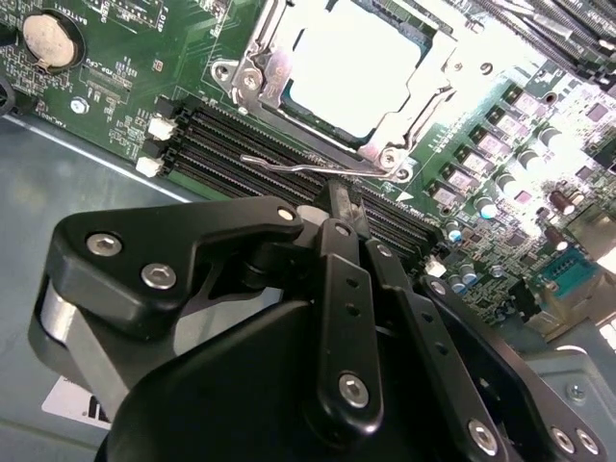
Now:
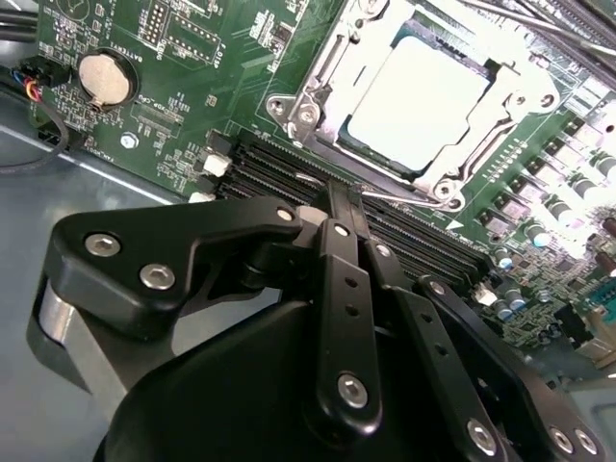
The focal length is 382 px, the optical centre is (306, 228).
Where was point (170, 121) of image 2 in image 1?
[119, 86]
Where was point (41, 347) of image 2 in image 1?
on the gripper
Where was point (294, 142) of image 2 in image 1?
[239, 109]
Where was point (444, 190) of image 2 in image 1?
[389, 158]
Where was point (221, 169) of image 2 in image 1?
[167, 134]
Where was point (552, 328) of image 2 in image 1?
[507, 305]
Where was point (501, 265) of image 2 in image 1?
[451, 237]
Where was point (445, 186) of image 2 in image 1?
[390, 154]
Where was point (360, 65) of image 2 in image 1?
[298, 29]
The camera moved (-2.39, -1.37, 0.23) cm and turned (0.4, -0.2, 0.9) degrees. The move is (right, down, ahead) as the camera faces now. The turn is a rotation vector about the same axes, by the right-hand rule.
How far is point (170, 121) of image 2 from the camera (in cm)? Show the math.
Same point in image 1: (119, 86)
Lens distortion: small
With the camera's turn undone = (119, 86) rotated by (-0.4, 0.2, -0.9) degrees = (119, 92)
Parallax in x = 119 - 170 = -51 px
Pixels from centre = 119 - 306 = -187 px
Depth = (focal length · move right - pixels from centre · move ahead) / parallax = (382 · (-2.39) - (-187) · 0.23) / (-51) = (-912.98 - (-43.01)) / (-51) = -869.97 / (-51) = 17.1 cm
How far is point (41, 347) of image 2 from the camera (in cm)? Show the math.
Same point in image 1: it moves with the camera, so can't triangulate
Estimated depth ≈ 7.6 cm
